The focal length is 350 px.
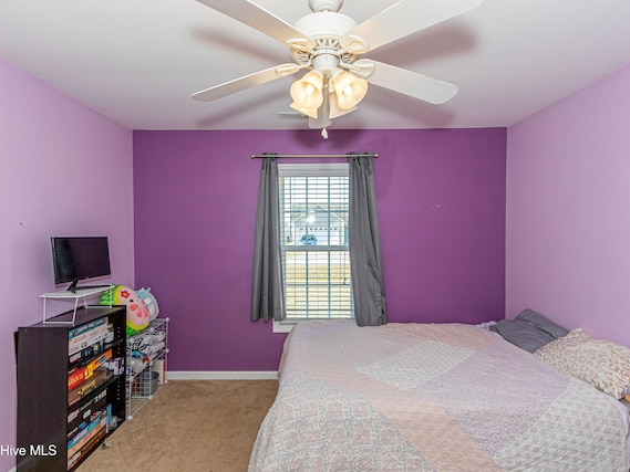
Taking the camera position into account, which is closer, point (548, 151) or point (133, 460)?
point (133, 460)

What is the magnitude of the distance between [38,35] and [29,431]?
225cm

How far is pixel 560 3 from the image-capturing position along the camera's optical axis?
1.57 meters

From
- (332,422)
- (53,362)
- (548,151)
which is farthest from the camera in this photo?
(548,151)

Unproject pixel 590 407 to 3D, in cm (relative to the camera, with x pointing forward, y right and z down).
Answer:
(180, 140, 88)

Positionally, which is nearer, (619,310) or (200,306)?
(619,310)

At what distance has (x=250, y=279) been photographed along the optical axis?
11.4 ft

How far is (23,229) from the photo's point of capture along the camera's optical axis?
2.17 meters

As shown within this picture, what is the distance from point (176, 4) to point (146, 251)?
2.49 m

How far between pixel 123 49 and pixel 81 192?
1.30 metres

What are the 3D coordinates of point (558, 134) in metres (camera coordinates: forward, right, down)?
(2.73, 1.89, -0.79)

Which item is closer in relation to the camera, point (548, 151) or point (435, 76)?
point (435, 76)

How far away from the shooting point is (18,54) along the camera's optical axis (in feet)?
6.52

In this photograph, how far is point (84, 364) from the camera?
229cm

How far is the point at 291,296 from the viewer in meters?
3.60

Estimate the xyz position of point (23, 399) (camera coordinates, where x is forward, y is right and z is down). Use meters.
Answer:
(2.04, -1.73, 0.97)

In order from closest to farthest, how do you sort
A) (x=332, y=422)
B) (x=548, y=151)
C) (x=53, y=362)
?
(x=332, y=422) < (x=53, y=362) < (x=548, y=151)

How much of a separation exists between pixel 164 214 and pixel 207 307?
3.36ft

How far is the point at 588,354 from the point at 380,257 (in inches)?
65.8

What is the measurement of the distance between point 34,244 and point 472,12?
285cm

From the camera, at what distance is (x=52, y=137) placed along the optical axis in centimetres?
241

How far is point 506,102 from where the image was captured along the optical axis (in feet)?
9.08

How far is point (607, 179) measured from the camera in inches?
90.2
